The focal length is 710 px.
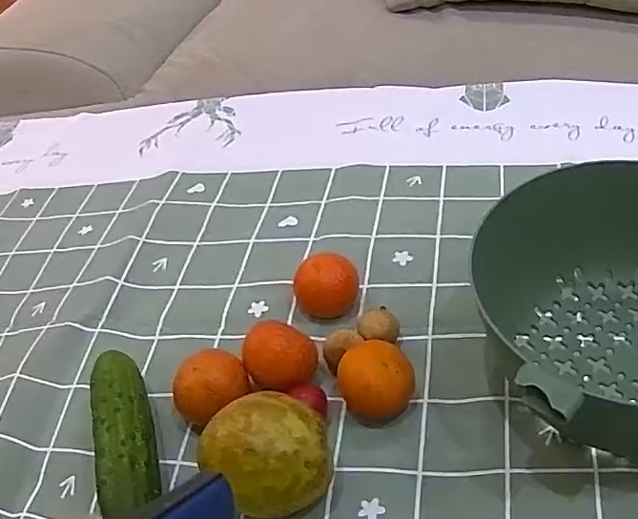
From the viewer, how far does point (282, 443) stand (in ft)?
1.08

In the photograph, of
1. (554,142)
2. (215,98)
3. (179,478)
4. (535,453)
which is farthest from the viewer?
(215,98)

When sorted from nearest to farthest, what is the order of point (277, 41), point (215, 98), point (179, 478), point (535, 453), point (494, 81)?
1. point (535, 453)
2. point (179, 478)
3. point (494, 81)
4. point (215, 98)
5. point (277, 41)

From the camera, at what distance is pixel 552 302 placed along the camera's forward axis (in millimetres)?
434

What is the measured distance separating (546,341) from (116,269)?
1.056ft

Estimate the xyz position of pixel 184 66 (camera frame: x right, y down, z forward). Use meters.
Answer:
(-0.170, -0.234, 0.847)

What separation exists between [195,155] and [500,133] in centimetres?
27.8

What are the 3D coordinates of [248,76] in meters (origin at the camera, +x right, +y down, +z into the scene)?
(-0.083, -0.202, 0.780)

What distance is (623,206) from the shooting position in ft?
1.38

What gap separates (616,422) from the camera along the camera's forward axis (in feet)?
0.96

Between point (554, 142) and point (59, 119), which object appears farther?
point (59, 119)

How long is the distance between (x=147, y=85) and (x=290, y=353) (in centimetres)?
55.6

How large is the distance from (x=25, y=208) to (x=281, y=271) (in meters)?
0.30

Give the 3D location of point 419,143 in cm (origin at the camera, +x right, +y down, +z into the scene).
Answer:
(8.4, -10.1, 61.1)

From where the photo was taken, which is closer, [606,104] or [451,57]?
[606,104]

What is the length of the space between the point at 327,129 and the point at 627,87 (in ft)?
0.96

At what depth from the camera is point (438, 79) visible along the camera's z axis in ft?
2.32

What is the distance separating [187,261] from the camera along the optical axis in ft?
1.76

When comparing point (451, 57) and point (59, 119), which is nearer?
point (451, 57)

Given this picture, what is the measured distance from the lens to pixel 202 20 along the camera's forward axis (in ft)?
3.30

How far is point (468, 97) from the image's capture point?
0.66 m

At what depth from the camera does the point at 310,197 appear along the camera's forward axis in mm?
573

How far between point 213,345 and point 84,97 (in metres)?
0.52
